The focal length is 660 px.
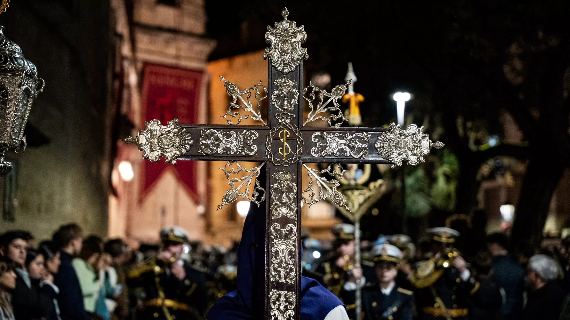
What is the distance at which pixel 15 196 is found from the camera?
888cm

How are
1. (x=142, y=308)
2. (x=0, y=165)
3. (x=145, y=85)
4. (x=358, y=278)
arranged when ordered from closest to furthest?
1. (x=0, y=165)
2. (x=358, y=278)
3. (x=142, y=308)
4. (x=145, y=85)

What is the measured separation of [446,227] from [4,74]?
8.46 meters

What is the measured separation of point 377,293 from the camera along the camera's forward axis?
737cm

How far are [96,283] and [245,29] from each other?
32691mm

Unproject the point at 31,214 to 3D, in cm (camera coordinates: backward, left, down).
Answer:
(-984, 377, 81)

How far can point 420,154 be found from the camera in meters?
4.04

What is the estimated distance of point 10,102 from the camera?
11.5ft

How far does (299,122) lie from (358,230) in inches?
140

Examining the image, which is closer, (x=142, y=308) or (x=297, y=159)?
(x=297, y=159)

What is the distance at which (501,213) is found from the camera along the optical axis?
76.8ft

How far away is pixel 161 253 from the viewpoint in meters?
8.14

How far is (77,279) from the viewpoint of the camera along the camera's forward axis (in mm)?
6730

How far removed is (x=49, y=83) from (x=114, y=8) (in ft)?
30.2

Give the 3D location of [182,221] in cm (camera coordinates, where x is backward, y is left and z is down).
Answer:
(-2797, 433, 261)

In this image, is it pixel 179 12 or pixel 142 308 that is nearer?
pixel 142 308

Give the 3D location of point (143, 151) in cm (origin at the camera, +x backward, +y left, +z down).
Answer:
(-386, 83, -5)

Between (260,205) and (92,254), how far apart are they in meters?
4.61

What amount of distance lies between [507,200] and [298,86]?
79.3 ft

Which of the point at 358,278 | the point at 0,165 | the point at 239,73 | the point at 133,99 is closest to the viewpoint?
the point at 0,165

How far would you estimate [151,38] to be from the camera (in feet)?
89.5

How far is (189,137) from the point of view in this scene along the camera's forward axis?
3.97 m

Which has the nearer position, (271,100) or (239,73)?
(271,100)
